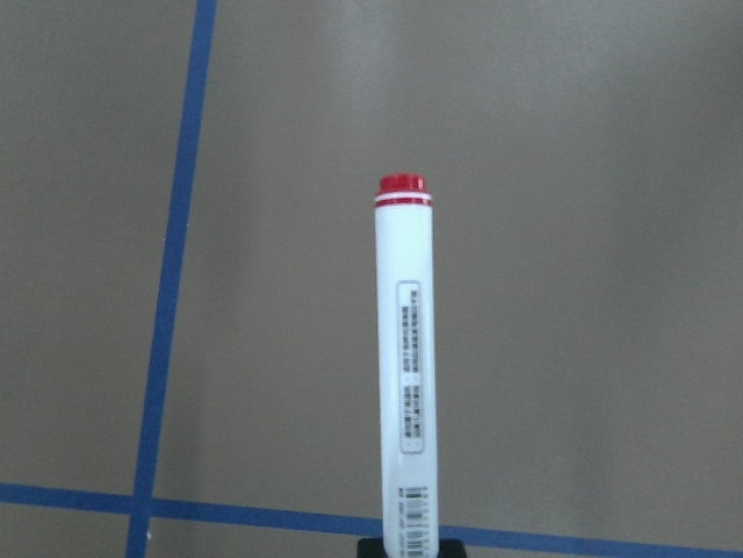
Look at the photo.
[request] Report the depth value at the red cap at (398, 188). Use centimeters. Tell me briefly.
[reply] Relative to the camera, the red cap at (398, 188) sits at a depth of 13.4 centimeters.
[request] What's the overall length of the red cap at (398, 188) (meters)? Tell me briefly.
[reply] The true length of the red cap at (398, 188), not its pixel size, is 0.012 meters.
